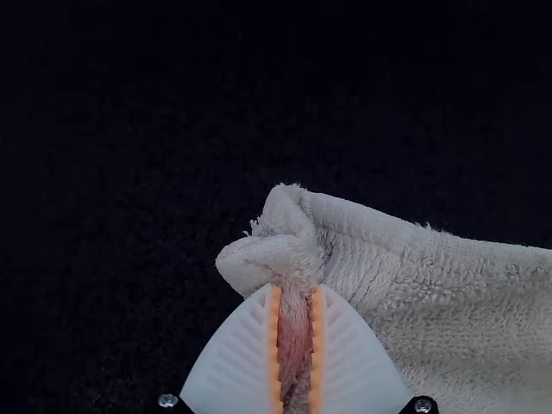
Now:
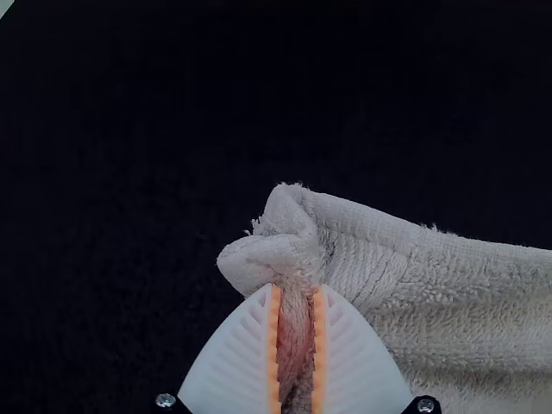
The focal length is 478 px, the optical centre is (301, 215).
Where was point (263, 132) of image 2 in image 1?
[259, 121]
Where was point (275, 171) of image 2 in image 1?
[273, 171]
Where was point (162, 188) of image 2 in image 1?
[141, 195]
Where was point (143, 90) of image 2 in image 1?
[122, 72]
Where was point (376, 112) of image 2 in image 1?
[394, 94]
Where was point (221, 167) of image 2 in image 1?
[209, 168]
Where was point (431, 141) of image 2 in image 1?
[457, 131]
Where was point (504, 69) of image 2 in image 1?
[537, 42]
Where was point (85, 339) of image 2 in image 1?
[65, 374]
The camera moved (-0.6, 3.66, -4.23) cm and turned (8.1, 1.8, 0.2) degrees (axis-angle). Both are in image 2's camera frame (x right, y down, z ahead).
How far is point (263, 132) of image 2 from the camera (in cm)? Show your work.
Match in image 1: (259, 121)
Lens distortion: small
With the camera's turn undone = (259, 121) rotated by (-8.1, -1.8, -0.2) degrees = (244, 190)
Parallax in y = 190 - 132 = 58 px
Pixels from centre = 190 - 215 = -25 px
Depth = (focal length × move down - pixels from centre × move ahead) / parallax = (478 × 3.66 - (-25) × (-4.23)) / 58 = (1749.48 - 105.75) / 58 = 1643.73 / 58 = 28.3 cm
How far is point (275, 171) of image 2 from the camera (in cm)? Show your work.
Match in image 1: (273, 171)
Lens distortion: small
With the camera's turn undone = (273, 171) rotated by (-8.1, -1.8, -0.2) degrees = (258, 239)
Parallax in y = 239 - 171 = 68 px
Pixels from centre = 239 - 215 = 24 px
Depth = (focal length × move down - pixels from centre × move ahead) / parallax = (478 × 3.66 - 24 × (-4.23)) / 68 = (1749.48 - (-101.52)) / 68 = 1851 / 68 = 27.2 cm
